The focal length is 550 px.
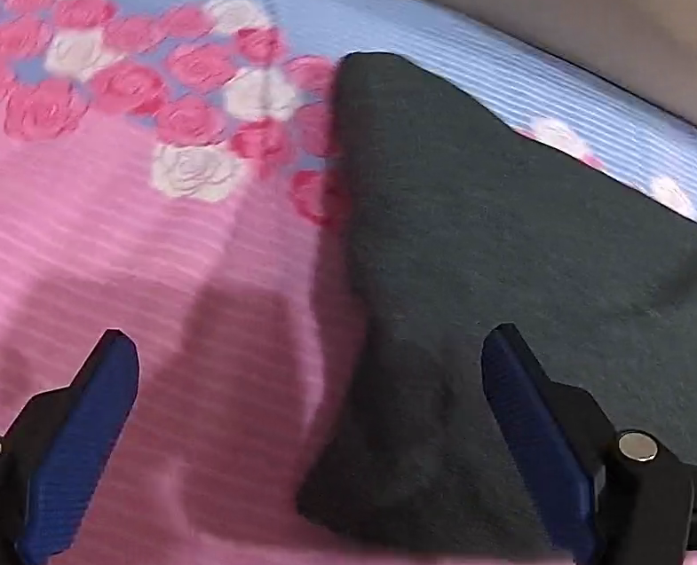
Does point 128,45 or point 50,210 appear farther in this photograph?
point 128,45

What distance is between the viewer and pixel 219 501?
0.156m

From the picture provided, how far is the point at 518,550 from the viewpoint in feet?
0.555

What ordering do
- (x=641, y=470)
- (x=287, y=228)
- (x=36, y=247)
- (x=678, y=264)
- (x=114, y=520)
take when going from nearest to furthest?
(x=641, y=470)
(x=114, y=520)
(x=36, y=247)
(x=287, y=228)
(x=678, y=264)

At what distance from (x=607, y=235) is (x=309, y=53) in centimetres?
18.2

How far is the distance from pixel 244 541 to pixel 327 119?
0.622ft

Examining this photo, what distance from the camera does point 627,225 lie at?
0.256 meters

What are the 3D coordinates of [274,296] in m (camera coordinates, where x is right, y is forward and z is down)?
(-0.027, 0.199, 0.005)

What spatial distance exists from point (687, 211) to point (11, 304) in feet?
1.259

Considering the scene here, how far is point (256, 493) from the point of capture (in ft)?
0.529

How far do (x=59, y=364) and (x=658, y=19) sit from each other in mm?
352

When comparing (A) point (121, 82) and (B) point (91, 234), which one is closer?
(B) point (91, 234)

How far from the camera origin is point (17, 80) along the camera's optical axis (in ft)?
0.675

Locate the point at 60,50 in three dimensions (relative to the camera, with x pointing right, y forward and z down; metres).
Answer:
(-0.141, 0.223, -0.110)

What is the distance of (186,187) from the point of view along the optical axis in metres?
0.210

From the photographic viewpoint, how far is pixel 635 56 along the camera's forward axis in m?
0.304

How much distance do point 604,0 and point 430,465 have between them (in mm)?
275

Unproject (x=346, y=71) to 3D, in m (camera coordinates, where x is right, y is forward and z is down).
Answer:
(0.000, 0.249, -0.100)

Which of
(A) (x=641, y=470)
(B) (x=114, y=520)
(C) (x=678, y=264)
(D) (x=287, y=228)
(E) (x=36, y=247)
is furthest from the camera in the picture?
(C) (x=678, y=264)

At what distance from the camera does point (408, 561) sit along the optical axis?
16.4cm

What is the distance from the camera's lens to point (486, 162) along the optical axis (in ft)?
0.774

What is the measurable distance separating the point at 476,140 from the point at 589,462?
18.8 cm

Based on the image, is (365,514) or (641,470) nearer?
(641,470)
